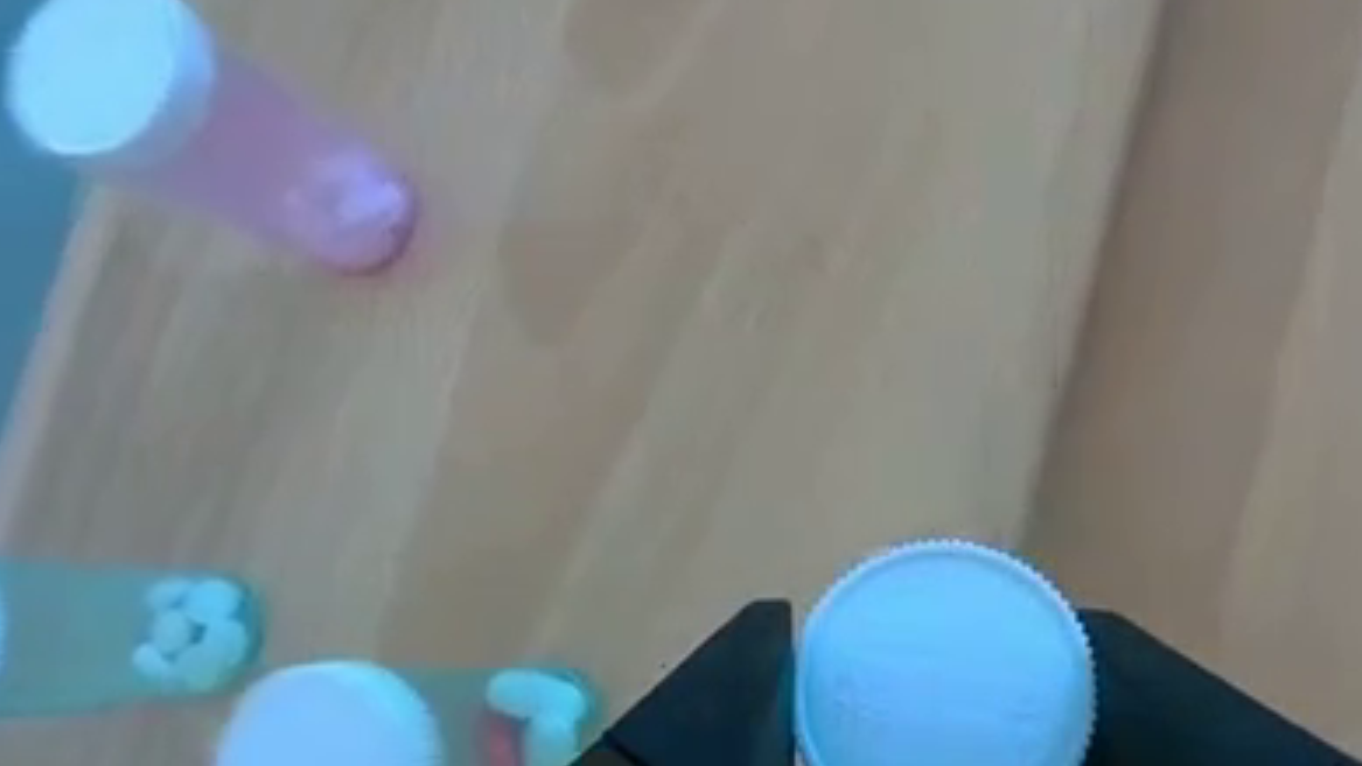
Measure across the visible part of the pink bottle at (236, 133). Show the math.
True size ≈ 6.4 cm
Opposite edges: (26, 29), (412, 221)
Size in the image = √((412 - 26)² + (221 - 29)²) = 431 px
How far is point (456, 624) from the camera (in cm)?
19.7
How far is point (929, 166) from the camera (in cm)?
19.1
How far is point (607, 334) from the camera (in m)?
0.199
